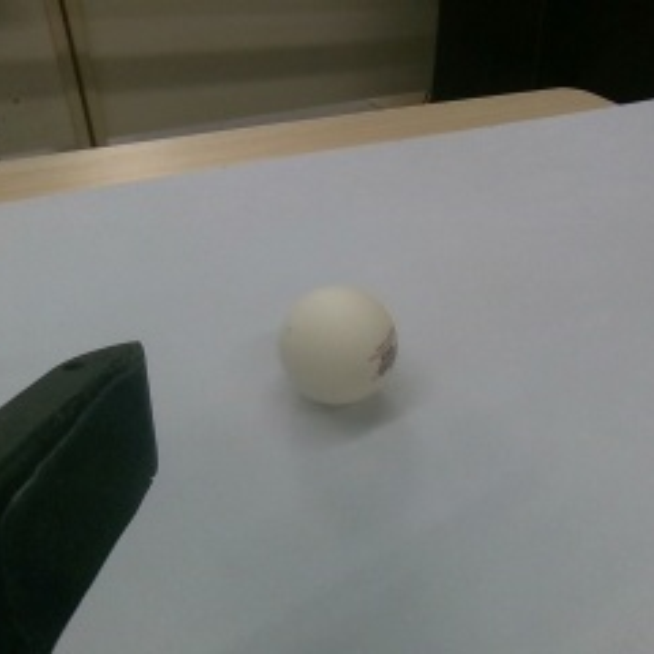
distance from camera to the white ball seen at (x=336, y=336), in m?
0.183 m.
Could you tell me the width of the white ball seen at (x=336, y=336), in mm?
36 mm.
